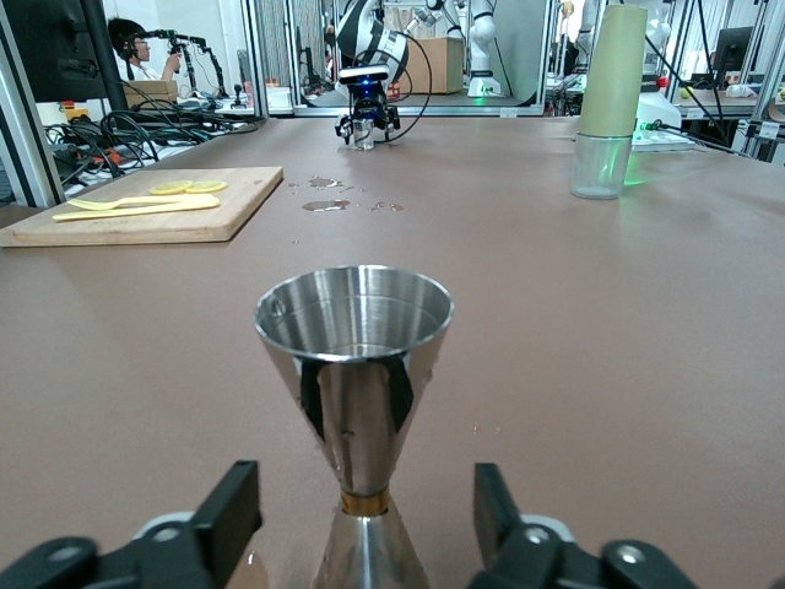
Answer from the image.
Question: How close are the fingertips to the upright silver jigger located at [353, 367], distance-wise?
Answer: Around 84 mm, I'd say.

